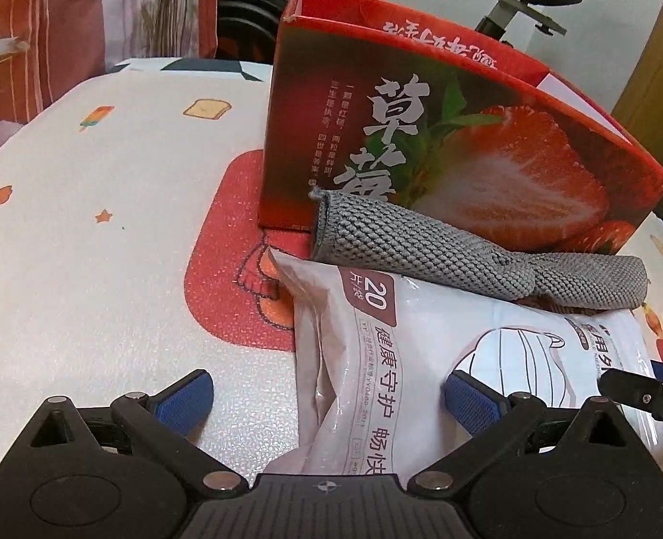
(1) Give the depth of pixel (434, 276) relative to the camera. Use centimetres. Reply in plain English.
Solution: Pixel (434, 276) lies at roughly 17.5cm from the camera.
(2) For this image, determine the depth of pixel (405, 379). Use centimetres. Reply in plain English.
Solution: The depth of pixel (405, 379) is 13.6cm.
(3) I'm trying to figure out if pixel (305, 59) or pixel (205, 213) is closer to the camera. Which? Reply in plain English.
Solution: In the comparison between pixel (305, 59) and pixel (205, 213), the closer to the camera is pixel (305, 59).
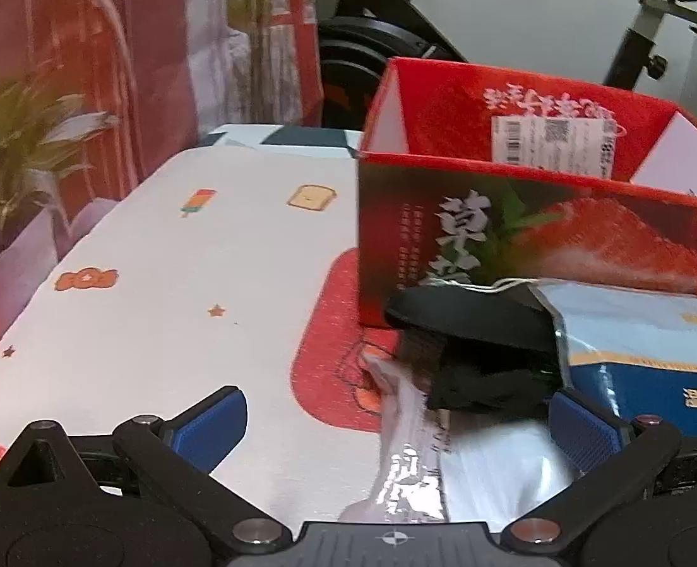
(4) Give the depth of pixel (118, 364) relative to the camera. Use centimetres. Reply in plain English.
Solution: Pixel (118, 364) lies at roughly 29.3cm from the camera.
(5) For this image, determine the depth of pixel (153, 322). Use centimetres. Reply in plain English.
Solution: The depth of pixel (153, 322) is 32.4cm.
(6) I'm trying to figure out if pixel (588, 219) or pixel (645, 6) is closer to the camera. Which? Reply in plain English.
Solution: In the comparison between pixel (588, 219) and pixel (645, 6), the closer to the camera is pixel (588, 219).
